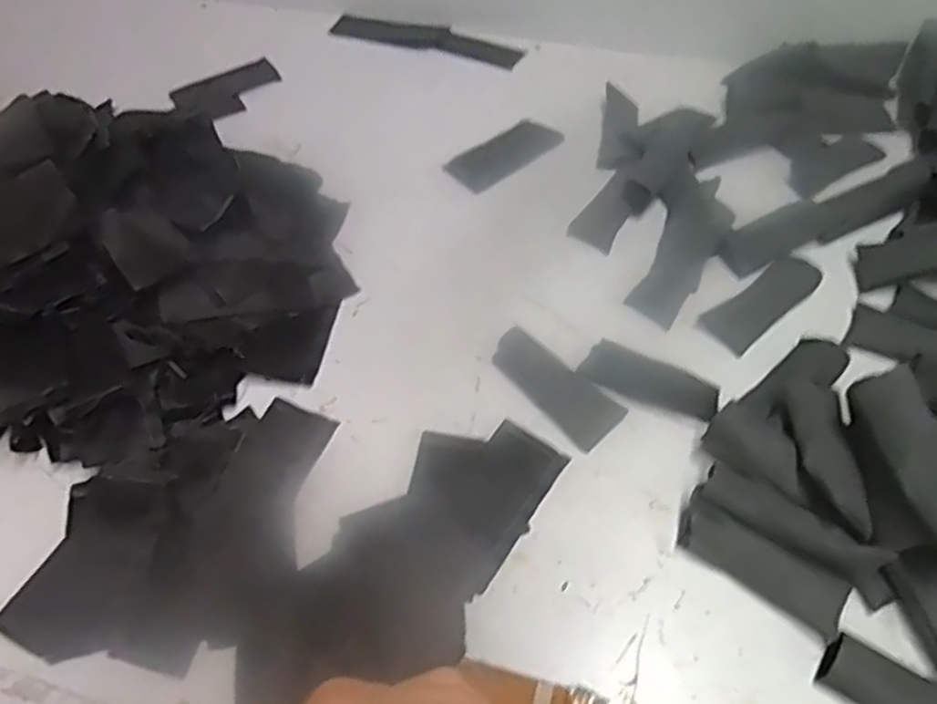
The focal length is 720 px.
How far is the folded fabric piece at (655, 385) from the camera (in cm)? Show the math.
Opposite edges: (586, 357), (717, 407)
Actual span ≈ 10.4 cm
Span in pixels = sqrt((717 - 586)^2 + (407 - 357)^2) = 140 px
Depth = focal length * actual span / span in pixels = 720 * 10.4 / 140 = 53.5 cm
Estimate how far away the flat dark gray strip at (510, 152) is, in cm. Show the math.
Opposite edges: (457, 180), (551, 128)
Actual span ≈ 10.7 cm
Span in pixels = sqrt((551 - 457)^2 + (180 - 128)^2) = 107 px
Depth = focal length * actual span / span in pixels = 720 * 10.7 / 107 = 72.0 cm
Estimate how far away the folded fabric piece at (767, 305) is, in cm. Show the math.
Opposite edges: (717, 338), (806, 261)
Actual span ≈ 9.6 cm
Span in pixels = sqrt((806 - 717)^2 + (338 - 261)^2) = 118 px
Depth = focal length * actual span / span in pixels = 720 * 9.6 / 118 = 58.6 cm
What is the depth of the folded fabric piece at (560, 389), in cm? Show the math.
Opposite edges: (505, 333), (607, 433)
Actual span ≈ 10.5 cm
Span in pixels = sqrt((607 - 505)^2 + (433 - 333)^2) = 143 px
Depth = focal length * actual span / span in pixels = 720 * 10.5 / 143 = 52.9 cm
